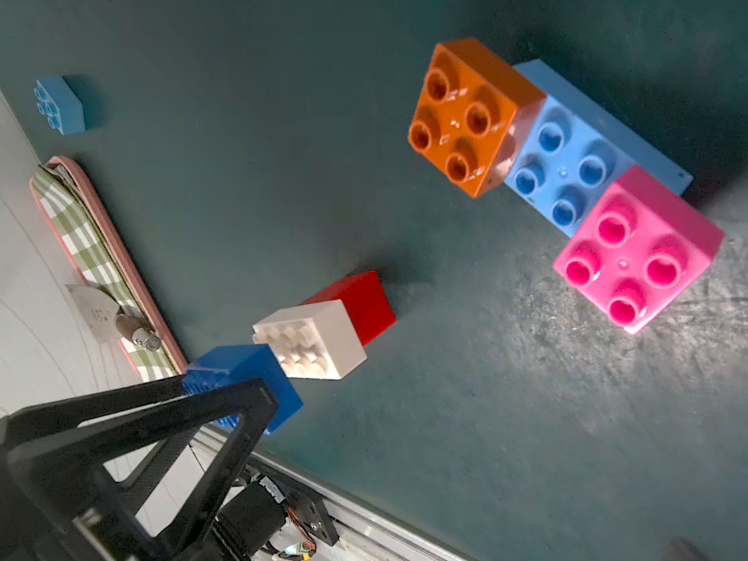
How much is the width of the pink brick at column 642, row 248 (mm)? Reply in plain English.
Answer: The real width of the pink brick at column 642, row 248 is roughly 31 mm.
How far is the light blue brick at column 580, row 150 from the pink brick at column 642, row 248 (mm)? Reply in plain English.
Answer: Straight-line distance, the light blue brick at column 580, row 150 to the pink brick at column 642, row 248: 37 mm.
